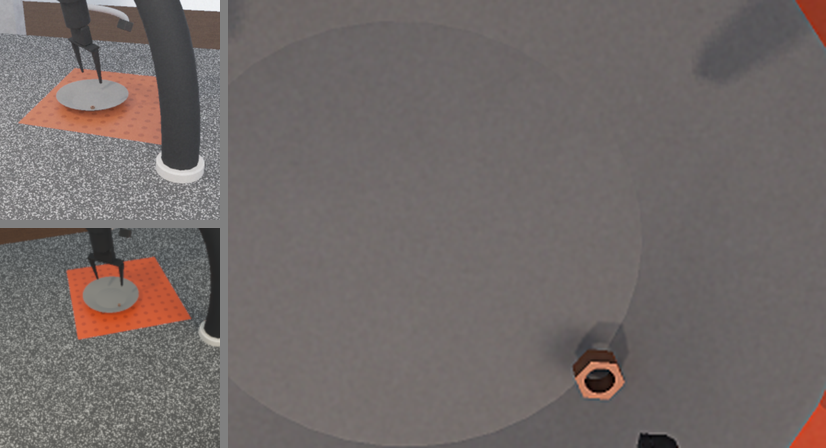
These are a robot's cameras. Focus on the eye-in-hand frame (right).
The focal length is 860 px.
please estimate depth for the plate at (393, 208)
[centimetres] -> 18.1
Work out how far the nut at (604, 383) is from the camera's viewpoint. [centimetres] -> 19.9
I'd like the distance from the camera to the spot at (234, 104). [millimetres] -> 168
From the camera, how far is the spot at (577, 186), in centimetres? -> 18.2
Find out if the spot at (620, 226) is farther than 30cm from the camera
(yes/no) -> no
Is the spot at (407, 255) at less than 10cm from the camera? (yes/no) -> no
